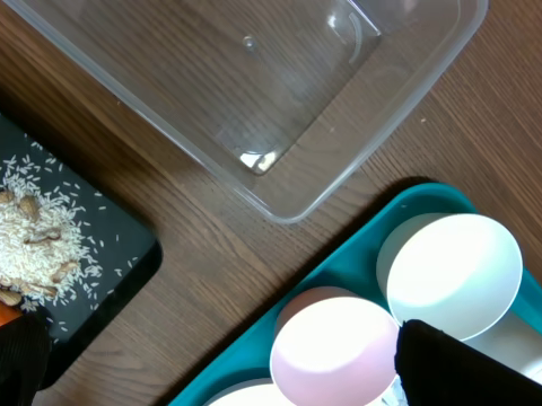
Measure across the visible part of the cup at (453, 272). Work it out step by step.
Actual span ≈ 12.0 cm
Edge pixels: (380, 253), (517, 290)
Span in the image = √((517 - 380)² + (290 - 253)²) = 142 px
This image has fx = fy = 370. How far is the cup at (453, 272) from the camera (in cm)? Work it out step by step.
Distance from the camera = focal length · actual span / span in the image = 370 · 12.0 / 142 = 31.3 cm
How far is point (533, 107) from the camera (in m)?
0.329
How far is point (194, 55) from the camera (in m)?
0.297
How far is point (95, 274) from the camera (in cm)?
33.3
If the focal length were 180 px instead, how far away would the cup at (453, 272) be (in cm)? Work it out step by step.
Distance from the camera = focal length · actual span / span in the image = 180 · 12.0 / 142 = 15.2 cm
